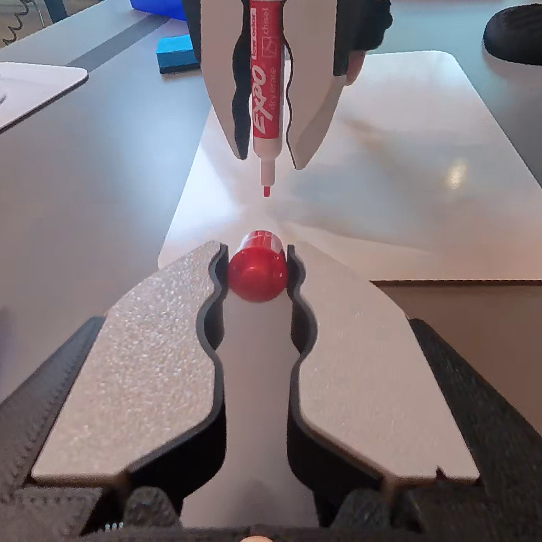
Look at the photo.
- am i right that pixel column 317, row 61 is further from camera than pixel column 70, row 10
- No.
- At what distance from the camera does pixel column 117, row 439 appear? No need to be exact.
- ~7 cm.
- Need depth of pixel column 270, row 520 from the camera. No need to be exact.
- ~15 cm.
